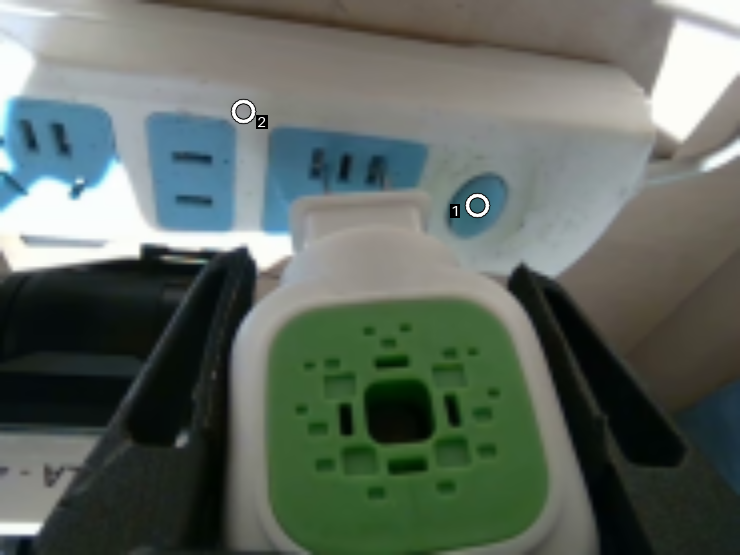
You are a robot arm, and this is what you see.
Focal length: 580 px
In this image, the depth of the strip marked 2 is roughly 15.3 centimetres.
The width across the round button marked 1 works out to 2.3 centimetres.
